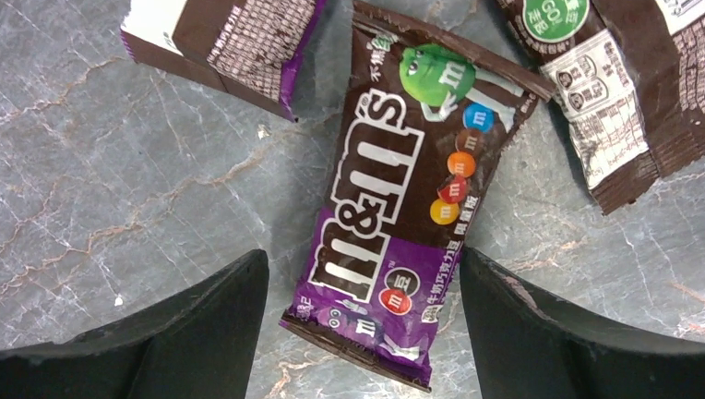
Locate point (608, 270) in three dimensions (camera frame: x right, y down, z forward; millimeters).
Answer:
(95, 26, 143)

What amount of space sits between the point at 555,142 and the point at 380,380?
0.395 ft

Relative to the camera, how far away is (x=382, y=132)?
4.71 inches

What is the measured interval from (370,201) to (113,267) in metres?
0.12

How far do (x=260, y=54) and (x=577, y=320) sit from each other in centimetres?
10.9

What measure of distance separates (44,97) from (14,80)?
0.01 metres

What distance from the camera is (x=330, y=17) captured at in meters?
0.13

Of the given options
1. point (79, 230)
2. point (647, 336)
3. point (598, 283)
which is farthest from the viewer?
point (79, 230)

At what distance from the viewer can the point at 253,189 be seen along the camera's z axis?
0.504 ft

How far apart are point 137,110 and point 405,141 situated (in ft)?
0.33

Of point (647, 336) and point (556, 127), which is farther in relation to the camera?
point (556, 127)

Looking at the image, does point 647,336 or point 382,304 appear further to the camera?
point 382,304

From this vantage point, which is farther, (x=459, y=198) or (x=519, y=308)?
(x=459, y=198)

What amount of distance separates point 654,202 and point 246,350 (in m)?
0.14

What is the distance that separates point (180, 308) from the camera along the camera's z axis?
0.09 metres

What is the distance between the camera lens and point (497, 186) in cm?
13.9

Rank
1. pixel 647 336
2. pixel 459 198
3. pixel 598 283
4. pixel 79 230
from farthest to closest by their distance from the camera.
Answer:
pixel 79 230, pixel 598 283, pixel 459 198, pixel 647 336

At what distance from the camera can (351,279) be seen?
0.450 feet

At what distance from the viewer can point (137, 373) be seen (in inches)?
2.59

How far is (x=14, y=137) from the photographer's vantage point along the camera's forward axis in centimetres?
16.2

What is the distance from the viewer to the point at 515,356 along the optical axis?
0.09 metres

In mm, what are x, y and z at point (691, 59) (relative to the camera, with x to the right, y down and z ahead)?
(93, -38, 106)

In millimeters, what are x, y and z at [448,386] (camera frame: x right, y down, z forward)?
(42, 81, 169)
